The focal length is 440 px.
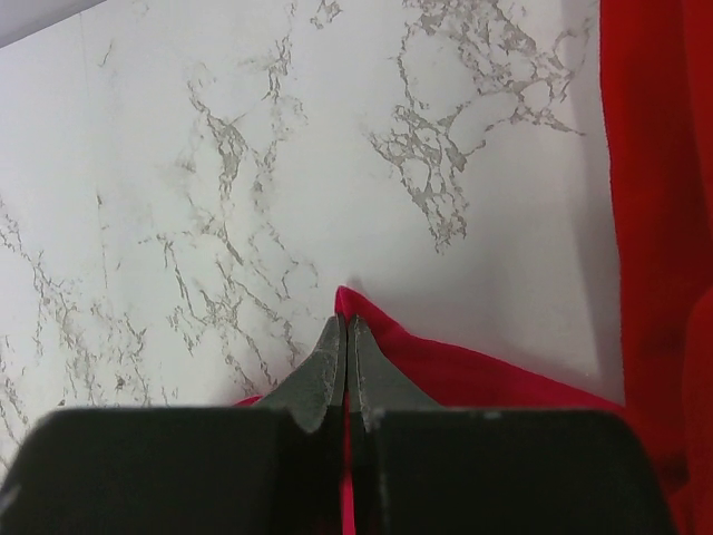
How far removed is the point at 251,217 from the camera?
17.1 cm

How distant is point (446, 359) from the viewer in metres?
0.142

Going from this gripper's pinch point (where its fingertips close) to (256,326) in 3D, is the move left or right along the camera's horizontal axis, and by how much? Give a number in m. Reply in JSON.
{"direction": "left", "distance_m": 0.036}

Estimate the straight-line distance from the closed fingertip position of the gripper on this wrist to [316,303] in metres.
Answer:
0.019

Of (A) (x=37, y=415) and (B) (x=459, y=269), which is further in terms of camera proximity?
(A) (x=37, y=415)

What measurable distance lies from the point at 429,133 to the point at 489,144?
0.068ft

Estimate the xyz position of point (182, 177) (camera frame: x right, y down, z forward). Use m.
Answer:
(-0.072, -0.038, 0.182)

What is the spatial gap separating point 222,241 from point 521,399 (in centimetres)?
12.4

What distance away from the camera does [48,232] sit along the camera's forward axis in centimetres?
20.7

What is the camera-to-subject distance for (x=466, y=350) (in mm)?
142

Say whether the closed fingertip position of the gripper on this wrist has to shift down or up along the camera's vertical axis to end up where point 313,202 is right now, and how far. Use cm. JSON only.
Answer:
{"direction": "up", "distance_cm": 4.5}

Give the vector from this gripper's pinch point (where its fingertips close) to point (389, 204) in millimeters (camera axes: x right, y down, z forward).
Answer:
(14, -43, 4)

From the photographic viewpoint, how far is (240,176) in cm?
17.3

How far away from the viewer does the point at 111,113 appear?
0.643 feet

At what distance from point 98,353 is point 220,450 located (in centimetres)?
19.5

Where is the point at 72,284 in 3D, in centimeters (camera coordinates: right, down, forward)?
(-13.1, 0.8, 20.1)

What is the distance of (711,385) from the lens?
81 mm

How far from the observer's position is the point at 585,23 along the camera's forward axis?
13.5cm

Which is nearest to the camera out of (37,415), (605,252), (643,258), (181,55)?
(643,258)

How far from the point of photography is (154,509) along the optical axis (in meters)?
0.030

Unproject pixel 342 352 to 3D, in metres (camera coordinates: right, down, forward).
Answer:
(-0.003, 0.021, 0.111)

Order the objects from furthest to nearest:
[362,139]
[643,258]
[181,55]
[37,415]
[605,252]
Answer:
[37,415]
[181,55]
[362,139]
[605,252]
[643,258]

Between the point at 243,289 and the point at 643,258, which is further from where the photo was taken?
the point at 243,289

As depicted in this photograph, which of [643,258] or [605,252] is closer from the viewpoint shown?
[643,258]

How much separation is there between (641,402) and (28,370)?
0.827 feet

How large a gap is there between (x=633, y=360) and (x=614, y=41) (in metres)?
0.080
